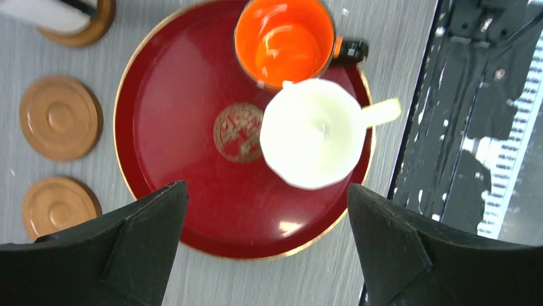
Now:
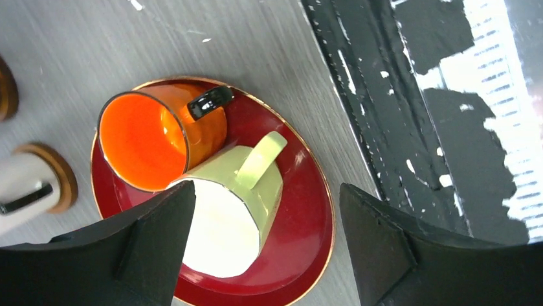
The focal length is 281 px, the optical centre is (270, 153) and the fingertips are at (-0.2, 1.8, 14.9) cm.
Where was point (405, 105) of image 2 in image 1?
[443, 151]
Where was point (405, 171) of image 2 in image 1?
[414, 197]
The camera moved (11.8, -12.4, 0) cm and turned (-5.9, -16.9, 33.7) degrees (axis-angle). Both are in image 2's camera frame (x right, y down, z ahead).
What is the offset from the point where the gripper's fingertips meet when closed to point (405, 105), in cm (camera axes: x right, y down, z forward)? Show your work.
In image 1: (443, 151)
Lens distortion: small
With the camera's turn undone = (443, 151) rotated by (5.9, 16.9, -33.7) degrees = (537, -35)
Parallax in y = -35 − 105 = -140 px
Pixels from centre = -35 − 153 = -188 px
Depth = (focal length × move down − pixels from centre × move ahead) / parallax = (281 × (-12.4) − (-188) × 0) / (-140) = (-3484.4 − 0) / (-140) = -3484.4 / (-140) = 24.9 cm
Right of the camera = (x − centre x) × depth / focal length = (405 − 270) × 24.9 / 281 = 12.0 cm
Down from the camera = (y − centre y) × depth / focal length = (105 − 153) × 24.9 / 281 = -4.3 cm
Offset = (right, down, depth) − fingertips = (12.0, -4.3, 24.9) − (-0.2, 1.8, 14.9) = (12.2, -6.1, 10.0) cm
Would the fingertips close on that exact spot? no
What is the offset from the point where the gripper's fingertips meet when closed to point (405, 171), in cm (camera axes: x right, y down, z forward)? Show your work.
In image 1: (414, 197)
Lens distortion: small
With the camera's turn undone = (414, 197) rotated by (5.9, 16.9, -33.7) degrees = (529, 40)
Parallax in y = 40 − 171 = -131 px
Pixels from centre = 40 − 153 = -113 px
Depth = (focal length × move down − pixels from centre × move ahead) / parallax = (281 × (-12.4) − (-113) × 0) / (-131) = (-3484.4 − 0) / (-131) = -3484.4 / (-131) = 26.6 cm
Right of the camera = (x − centre x) × depth / focal length = (405 − 270) × 26.6 / 281 = 12.8 cm
Down from the camera = (y − centre y) × depth / focal length = (171 − 153) × 26.6 / 281 = 1.7 cm
Offset = (right, down, depth) − fingertips = (12.8, 1.7, 26.6) − (-0.2, 1.8, 14.9) = (13.0, -0.1, 11.7) cm
Would the fingertips close on that exact spot? no
